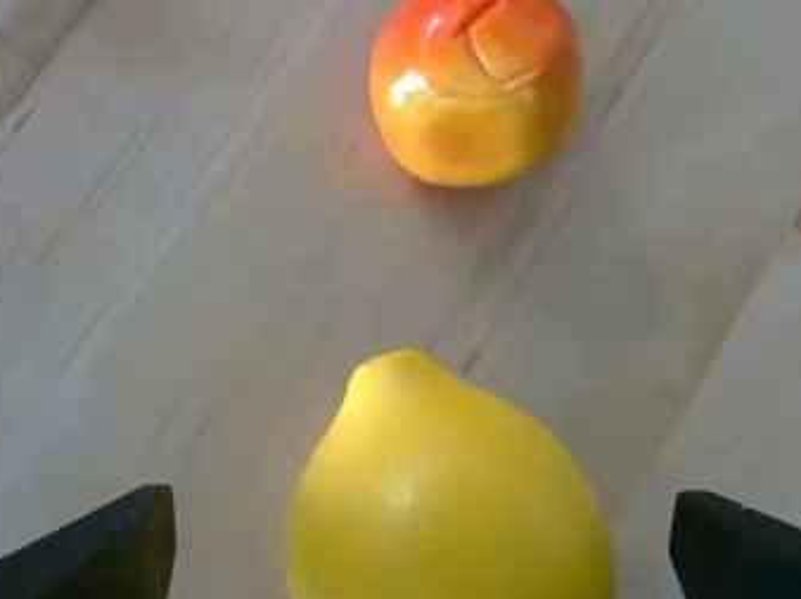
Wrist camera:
Q: With fingertips that can travel 3.4 centimeters in a straight line, would the gripper fail to reach the yellow lemon? Return a boolean.
A: False
Q: Relative to the photo, should the yellow lemon be pushed down or up so it arrives at the orange-red fruit at x=475, y=76?
A: Up
